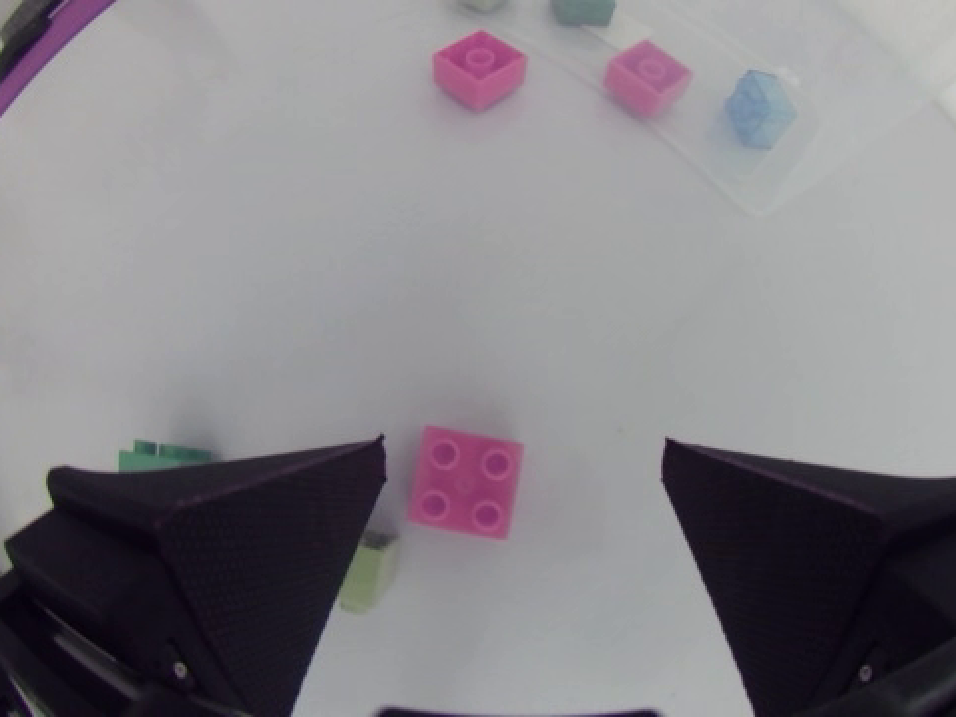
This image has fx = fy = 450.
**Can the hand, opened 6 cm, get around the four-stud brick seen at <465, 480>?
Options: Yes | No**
Yes

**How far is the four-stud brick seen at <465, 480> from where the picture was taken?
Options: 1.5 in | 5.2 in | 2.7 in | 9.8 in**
5.2 in

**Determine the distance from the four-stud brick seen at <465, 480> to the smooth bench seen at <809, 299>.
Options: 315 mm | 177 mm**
177 mm

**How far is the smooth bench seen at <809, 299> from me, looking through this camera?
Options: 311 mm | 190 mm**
190 mm

